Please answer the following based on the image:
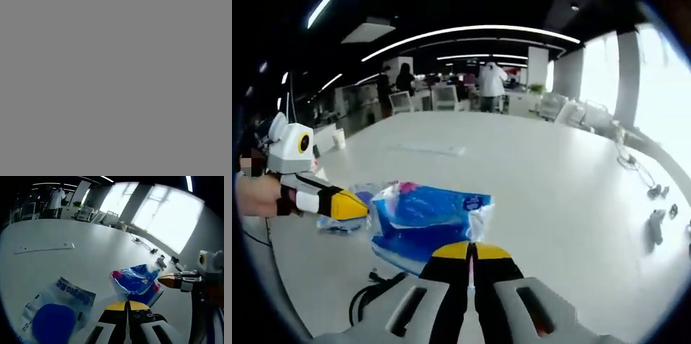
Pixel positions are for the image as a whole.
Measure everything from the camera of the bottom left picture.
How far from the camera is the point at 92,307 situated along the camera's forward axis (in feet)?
0.54

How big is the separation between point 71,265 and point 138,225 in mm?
2517

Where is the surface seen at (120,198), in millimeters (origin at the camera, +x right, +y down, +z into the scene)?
(215, -2552, 2844)

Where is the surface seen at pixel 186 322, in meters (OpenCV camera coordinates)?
(0.292, 0.255, 0.163)

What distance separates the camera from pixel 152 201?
74.72 inches

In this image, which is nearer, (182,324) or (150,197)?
(182,324)

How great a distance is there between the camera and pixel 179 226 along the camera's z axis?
144.4 centimetres

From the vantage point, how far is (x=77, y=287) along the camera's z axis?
168mm

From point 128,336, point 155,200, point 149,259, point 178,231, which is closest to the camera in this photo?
point 128,336

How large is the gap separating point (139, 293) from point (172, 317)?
21.3 cm

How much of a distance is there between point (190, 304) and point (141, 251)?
0.57m

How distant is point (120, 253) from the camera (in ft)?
1.55

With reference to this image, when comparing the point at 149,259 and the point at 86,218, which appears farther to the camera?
the point at 86,218

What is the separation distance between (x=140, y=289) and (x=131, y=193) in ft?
11.44

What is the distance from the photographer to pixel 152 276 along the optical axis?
183 millimetres

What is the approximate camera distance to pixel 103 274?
27.3cm

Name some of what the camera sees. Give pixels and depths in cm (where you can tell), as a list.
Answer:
- bench (89, 251): 36.1 cm
- pouch (55, 319)
- blue pack (137, 280): 16.6 cm

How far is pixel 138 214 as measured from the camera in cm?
230.6
